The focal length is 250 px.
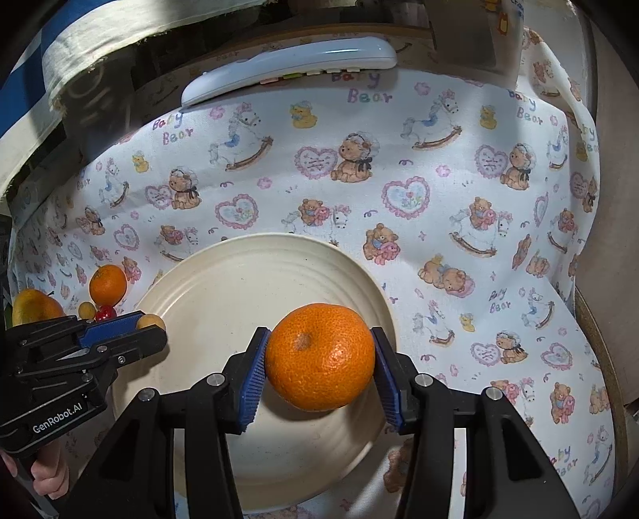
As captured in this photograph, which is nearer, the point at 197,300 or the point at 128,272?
the point at 197,300

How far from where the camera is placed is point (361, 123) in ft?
0.44

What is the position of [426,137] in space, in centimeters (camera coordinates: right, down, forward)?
(7.3, -9.0, 13.9)

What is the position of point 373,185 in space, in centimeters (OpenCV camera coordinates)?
(3.9, -6.2, 16.9)

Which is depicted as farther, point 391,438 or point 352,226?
point 352,226

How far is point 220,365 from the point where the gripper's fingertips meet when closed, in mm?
73

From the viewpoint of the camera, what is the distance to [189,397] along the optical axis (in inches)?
2.57

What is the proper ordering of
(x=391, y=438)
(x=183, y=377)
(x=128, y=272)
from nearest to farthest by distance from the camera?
(x=391, y=438) → (x=183, y=377) → (x=128, y=272)

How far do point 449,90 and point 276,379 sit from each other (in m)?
0.19

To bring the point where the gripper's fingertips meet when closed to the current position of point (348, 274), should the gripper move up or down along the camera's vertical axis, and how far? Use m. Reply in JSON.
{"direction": "up", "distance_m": 0.033}

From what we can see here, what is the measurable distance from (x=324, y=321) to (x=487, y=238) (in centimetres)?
14.7

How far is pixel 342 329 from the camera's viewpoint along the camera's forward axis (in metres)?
0.10

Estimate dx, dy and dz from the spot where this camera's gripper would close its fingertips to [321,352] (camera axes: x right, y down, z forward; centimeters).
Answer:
(0.0, -0.4, -3.7)

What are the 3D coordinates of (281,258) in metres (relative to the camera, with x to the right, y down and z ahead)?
(-0.030, -0.009, 0.191)

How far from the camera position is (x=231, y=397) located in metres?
0.07

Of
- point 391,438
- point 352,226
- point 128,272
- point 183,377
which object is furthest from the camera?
point 128,272

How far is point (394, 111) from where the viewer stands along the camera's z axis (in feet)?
0.42

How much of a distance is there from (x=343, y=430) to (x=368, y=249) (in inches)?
5.43

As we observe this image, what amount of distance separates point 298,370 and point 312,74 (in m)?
0.16

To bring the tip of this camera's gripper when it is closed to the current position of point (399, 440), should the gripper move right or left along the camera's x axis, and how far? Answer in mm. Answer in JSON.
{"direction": "right", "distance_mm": 41}

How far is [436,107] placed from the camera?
0.401ft

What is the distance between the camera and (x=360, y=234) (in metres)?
0.19

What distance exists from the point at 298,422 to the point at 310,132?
174mm

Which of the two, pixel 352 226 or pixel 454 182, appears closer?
pixel 454 182

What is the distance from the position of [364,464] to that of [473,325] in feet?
0.48

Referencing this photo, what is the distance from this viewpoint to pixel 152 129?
0.13m

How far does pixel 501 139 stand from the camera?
0.407 ft
